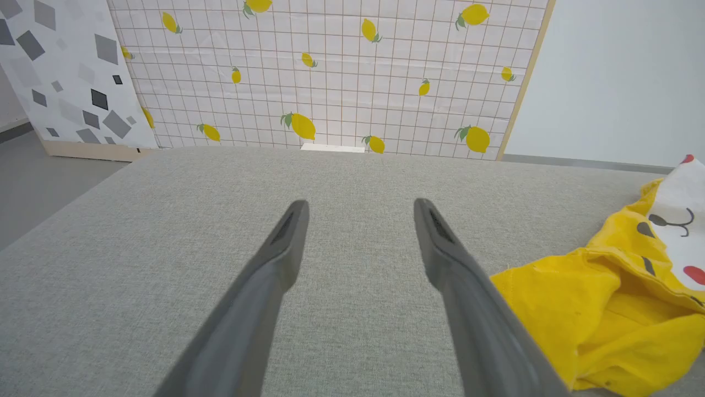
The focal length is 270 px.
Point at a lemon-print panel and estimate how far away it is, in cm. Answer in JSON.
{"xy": [330, 71], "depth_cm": 81.4}
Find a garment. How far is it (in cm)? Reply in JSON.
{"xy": [595, 309], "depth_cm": 15.9}
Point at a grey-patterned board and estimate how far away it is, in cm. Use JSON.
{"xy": [61, 71], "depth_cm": 86.5}
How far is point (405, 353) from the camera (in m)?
0.168
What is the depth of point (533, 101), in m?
0.964
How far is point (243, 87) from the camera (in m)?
0.862
